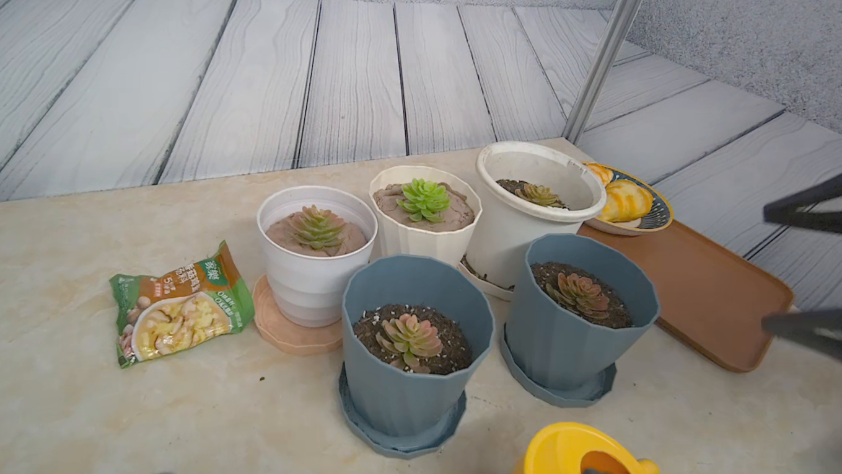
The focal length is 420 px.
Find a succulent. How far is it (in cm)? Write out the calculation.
Pixel: (408, 339)
Edge pixels: (384, 332), (436, 354)
Span in pixels = √((436 - 384)² + (354 - 332)²) = 56 px
Real span ≈ 5.1 cm
Depth = focal length × real span / span in pixels = 420 × 5.1 / 56 = 38.2 cm
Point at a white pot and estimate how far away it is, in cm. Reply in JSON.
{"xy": [309, 280], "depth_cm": 42.3}
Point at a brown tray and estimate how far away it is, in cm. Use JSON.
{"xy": [718, 295], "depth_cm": 62.7}
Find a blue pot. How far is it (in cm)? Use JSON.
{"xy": [400, 401], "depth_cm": 34.7}
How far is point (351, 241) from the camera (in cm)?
46.3
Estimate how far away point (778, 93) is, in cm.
67.3
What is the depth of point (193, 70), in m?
0.605
